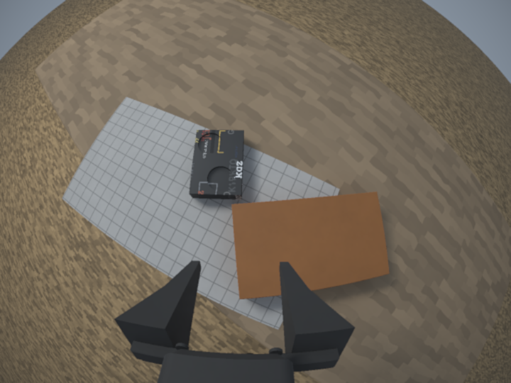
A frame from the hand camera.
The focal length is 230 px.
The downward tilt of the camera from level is 74 degrees.
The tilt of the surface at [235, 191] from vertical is 88 degrees.
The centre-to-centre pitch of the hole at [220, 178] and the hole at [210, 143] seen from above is 2 inches.
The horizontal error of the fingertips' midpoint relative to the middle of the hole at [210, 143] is 7 inches.
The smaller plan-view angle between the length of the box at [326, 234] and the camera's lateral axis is 5 degrees.
